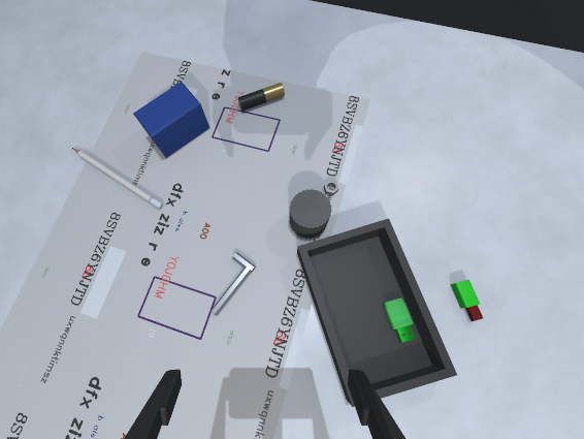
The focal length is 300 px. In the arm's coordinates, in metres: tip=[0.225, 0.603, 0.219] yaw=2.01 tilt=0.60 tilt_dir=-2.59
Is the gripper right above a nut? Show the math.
Nut: pixel (331, 184)
Going straight down, the gripper lands at: (278, 346)
Gap right in the image: about 0.055 m
Gap up in the image: about 0.157 m
Image right, in the arm's axes = (cos(yaw), sin(yaw)) = (cos(2.01), sin(2.01)) = (-0.425, 0.905)
Image up, in the arm's axes = (-sin(yaw), cos(yaw)) = (-0.905, -0.425)
Move = gap right * image right + gap up * image up = 0.055 * (-0.425, 0.905) + 0.157 * (-0.905, -0.425) = (-0.165, -0.017) m
Target = tip + move = (0.225, 0.603) + (-0.165, -0.017) = (0.060, 0.586) m
Length of the move = sqrt((-0.165)^2 + (-0.017)^2) = 0.166 m
Lined up (within 0.02 m)? 0.166 >= 0.02, so no
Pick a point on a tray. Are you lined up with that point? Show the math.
Tray: pixel (361, 316)
Going straight down, the gripper lands at: (278, 346)
Gap right in the image: about 0.074 m
Gap up in the image: about 0.027 m
Image right, in the arm's axes = (cos(yaw), sin(yaw)) = (cos(2.01), sin(2.01)) = (-0.425, 0.905)
Image up, in the arm's axes = (-sin(yaw), cos(yaw)) = (-0.905, -0.425)
Move = gap right * image right + gap up * image up = 0.074 * (-0.425, 0.905) + 0.027 * (-0.905, -0.425) = (-0.056, 0.055) m
Target = tip + move = (0.225, 0.603) + (-0.056, 0.055) = (0.169, 0.658) m
Length of the move = sqrt((-0.056)^2 + 0.055^2) = 0.078 m
Lined up (within 0.02 m)? 0.078 >= 0.02, so no
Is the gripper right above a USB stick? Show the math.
USB stick: pixel (399, 319)
Going straight down, the gripper lands at: (278, 346)
Gap right in the image: about 0.104 m
Gap up in the image: about 0.024 m
Image right, in the arm's axes = (cos(yaw), sin(yaw)) = (cos(2.01), sin(2.01)) = (-0.425, 0.905)
Image up, in the arm's axes = (-sin(yaw), cos(yaw)) = (-0.905, -0.425)
Move = gap right * image right + gap up * image up = 0.104 * (-0.425, 0.905) + 0.024 * (-0.905, -0.425) = (-0.066, 0.084) m
Target = tip + move = (0.225, 0.603) + (-0.066, 0.084) = (0.159, 0.687) m
Length of the move = sqrt((-0.066)^2 + 0.084^2) = 0.107 m
Lined up (within 0.02 m)? 0.107 >= 0.02, so no
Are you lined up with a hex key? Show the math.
Hex key: pixel (235, 283)
Going straight down, the gripper lands at: (278, 346)
Gap right in the image: about -0.040 m
Gap up in the image: about 0.056 m
Image right, in the arm's axes = (cos(yaw), sin(yaw)) = (cos(2.01), sin(2.01)) = (-0.425, 0.905)
Image up, in the arm's axes = (-sin(yaw), cos(yaw)) = (-0.905, -0.425)
Move = gap right * image right + gap up * image up = -0.040 * (-0.425, 0.905) + 0.056 * (-0.905, -0.425) = (-0.034, -0.060) m
Target = tip + move = (0.225, 0.603) + (-0.034, -0.060) = (0.191, 0.543) m
Length of the move = sqrt((-0.034)^2 + (-0.060)^2) = 0.069 m
Lined up (within 0.02 m)? 0.069 >= 0.02, so no
